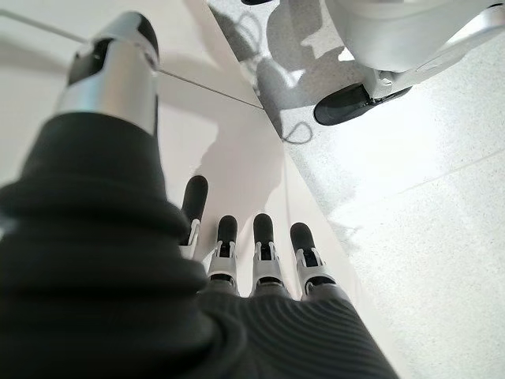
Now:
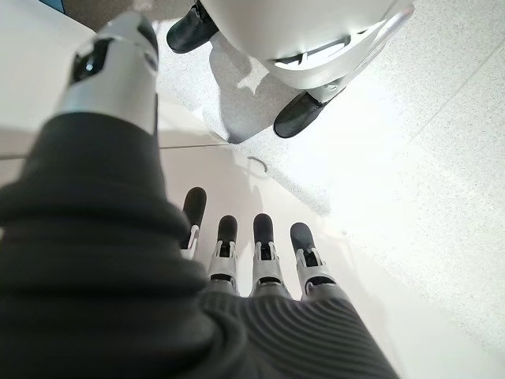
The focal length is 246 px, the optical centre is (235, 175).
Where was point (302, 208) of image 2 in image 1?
[306, 195]
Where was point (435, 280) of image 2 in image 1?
[403, 311]
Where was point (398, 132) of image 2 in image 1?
[438, 160]
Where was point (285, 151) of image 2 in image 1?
[315, 137]
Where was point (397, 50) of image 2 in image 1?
[479, 74]
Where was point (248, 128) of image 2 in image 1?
[288, 100]
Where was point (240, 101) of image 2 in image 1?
[292, 70]
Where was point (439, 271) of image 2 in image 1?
[411, 304]
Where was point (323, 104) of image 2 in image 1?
[374, 102]
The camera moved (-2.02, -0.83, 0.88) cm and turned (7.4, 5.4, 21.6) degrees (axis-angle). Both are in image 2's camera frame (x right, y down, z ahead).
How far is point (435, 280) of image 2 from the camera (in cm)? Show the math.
In image 1: (403, 311)
Lens distortion: too large to triangulate
Estimated depth ≈ 59.4 cm
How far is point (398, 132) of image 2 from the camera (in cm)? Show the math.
In image 1: (438, 160)
Lens distortion: too large to triangulate
Estimated depth ≈ 55.7 cm
